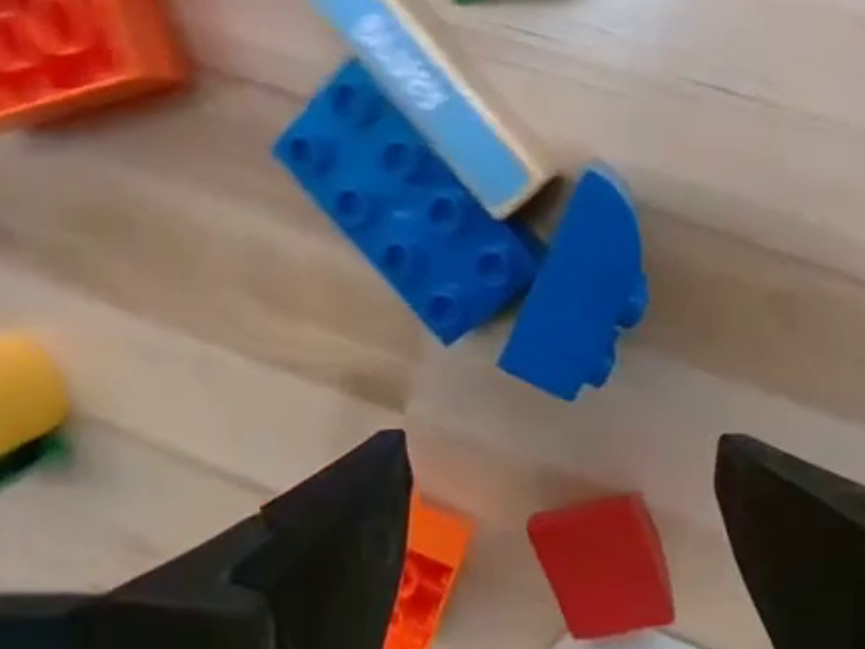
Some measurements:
If one person said the blue studded plastic brick near (448, 254) is left of the small red block near (594, 540) and another said the small red block near (594, 540) is left of the blue studded plastic brick near (448, 254), which claim would be right, the first claim or the second claim?
Answer:
The first claim
Is the horizontal gap from the small red block near (594, 540) to the left edge bigger than half the image width?
Answer:
Yes
